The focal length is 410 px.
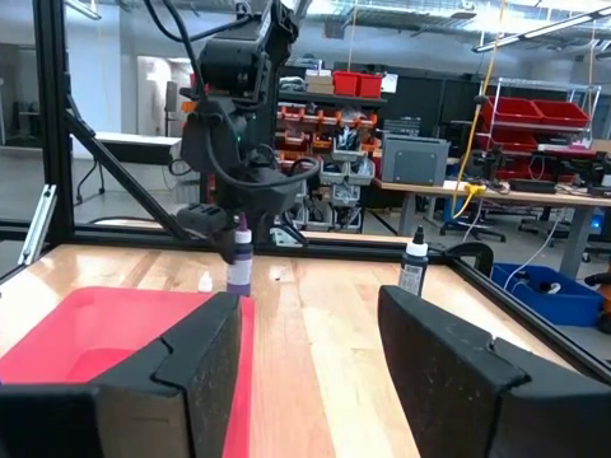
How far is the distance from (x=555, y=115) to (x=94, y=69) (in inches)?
171.89

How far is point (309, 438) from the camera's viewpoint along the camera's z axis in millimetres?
340

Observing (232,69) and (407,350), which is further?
(232,69)

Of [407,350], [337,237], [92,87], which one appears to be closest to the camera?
[407,350]

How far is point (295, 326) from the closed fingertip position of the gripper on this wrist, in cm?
42.5

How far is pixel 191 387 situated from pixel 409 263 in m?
0.555

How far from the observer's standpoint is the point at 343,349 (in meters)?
0.481

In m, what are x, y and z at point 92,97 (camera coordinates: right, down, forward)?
(-2.289, -1.415, 4.229)

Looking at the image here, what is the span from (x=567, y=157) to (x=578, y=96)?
6.126 feet

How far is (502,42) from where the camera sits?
442.6 centimetres

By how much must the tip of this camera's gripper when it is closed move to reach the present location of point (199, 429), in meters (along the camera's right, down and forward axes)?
(-0.017, 0.013, -0.047)

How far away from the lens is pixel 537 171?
122.02 inches

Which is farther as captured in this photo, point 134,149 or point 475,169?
point 475,169

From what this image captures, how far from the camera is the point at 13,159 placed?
4116mm

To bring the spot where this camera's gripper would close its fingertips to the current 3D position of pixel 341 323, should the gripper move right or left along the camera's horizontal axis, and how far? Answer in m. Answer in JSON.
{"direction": "right", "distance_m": 0.045}

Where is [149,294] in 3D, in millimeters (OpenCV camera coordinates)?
(-161, 68, 413)

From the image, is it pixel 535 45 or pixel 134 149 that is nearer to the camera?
pixel 134 149

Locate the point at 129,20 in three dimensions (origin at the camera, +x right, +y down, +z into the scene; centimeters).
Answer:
(-185.5, -219.1, 417.5)

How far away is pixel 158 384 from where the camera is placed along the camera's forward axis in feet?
0.183

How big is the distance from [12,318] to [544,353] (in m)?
0.638

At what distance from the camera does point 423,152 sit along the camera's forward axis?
2.107 metres

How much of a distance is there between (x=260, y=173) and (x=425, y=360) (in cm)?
43.2

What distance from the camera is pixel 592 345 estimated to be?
7.130ft

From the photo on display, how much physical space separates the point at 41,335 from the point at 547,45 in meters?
5.308

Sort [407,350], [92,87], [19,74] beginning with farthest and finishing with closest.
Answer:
1. [92,87]
2. [19,74]
3. [407,350]

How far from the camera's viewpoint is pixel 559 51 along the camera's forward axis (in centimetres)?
450.5

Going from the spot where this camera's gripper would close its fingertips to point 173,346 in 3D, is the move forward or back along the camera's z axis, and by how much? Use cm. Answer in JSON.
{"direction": "back", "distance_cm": 4.2}
